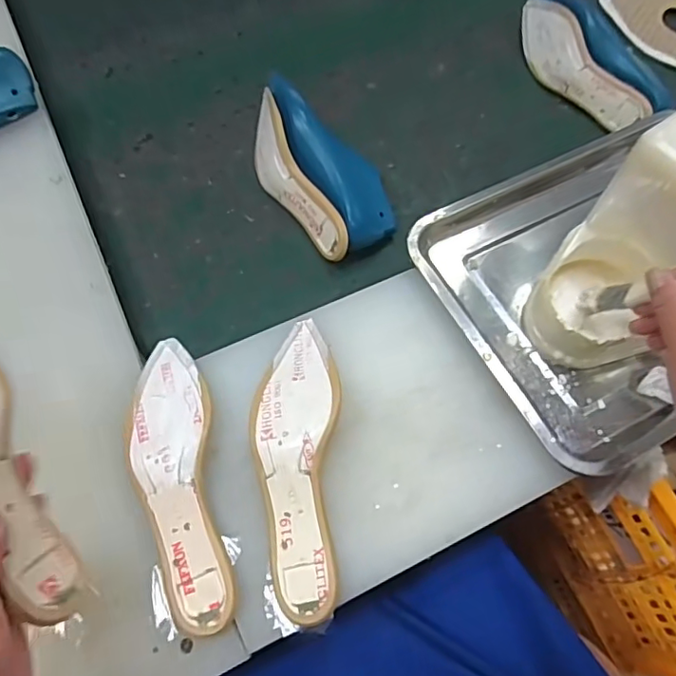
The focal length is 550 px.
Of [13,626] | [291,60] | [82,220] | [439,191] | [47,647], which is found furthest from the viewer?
[291,60]

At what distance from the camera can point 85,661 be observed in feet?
1.367

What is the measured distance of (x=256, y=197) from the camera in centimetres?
65.7

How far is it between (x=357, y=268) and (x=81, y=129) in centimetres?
39.5

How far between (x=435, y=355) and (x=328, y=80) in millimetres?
445

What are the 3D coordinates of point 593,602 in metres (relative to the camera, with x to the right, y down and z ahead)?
(0.396, 0.409, 0.858)

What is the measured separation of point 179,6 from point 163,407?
644 millimetres

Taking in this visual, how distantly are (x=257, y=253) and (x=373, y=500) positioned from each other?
0.306 meters

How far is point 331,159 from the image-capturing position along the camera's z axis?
2.027ft

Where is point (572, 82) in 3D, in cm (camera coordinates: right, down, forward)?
(30.7, -33.5, 72.7)

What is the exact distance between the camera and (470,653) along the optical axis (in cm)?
42.8

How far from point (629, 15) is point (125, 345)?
843 millimetres

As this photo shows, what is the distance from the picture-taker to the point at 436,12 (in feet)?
2.678

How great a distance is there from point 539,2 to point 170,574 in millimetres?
824

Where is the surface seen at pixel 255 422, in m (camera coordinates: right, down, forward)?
(-0.069, 0.070, 0.463)

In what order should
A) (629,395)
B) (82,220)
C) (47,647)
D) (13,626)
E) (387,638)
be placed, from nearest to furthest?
1. (13,626)
2. (47,647)
3. (387,638)
4. (629,395)
5. (82,220)

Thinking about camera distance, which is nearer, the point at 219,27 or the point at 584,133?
the point at 584,133

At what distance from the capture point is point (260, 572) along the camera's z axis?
0.445m

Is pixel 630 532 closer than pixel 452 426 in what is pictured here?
No

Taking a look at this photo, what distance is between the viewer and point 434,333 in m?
0.518

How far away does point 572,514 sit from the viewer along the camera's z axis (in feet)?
2.701

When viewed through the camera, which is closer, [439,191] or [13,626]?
[13,626]

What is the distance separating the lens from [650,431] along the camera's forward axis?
1.584 feet
